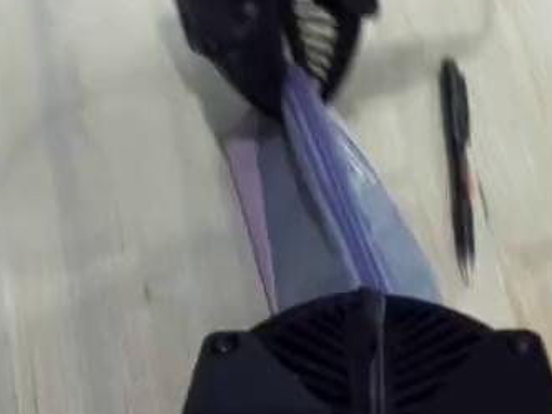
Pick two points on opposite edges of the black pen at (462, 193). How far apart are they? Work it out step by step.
Physical size: about 14.4 cm
Edge pixels: (452, 60), (469, 280)
Size in the image = sqrt((469 - 452)^2 + (280 - 60)^2) = 221 px
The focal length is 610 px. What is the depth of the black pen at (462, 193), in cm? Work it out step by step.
Distance = focal length * physical size / size in the image = 610 * 14.4 / 221 = 39.7 cm
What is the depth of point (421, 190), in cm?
38.3
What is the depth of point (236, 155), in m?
0.34
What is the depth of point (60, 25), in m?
0.36
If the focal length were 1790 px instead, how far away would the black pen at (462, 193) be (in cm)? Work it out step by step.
Distance = focal length * physical size / size in the image = 1790 * 14.4 / 221 = 116.6 cm
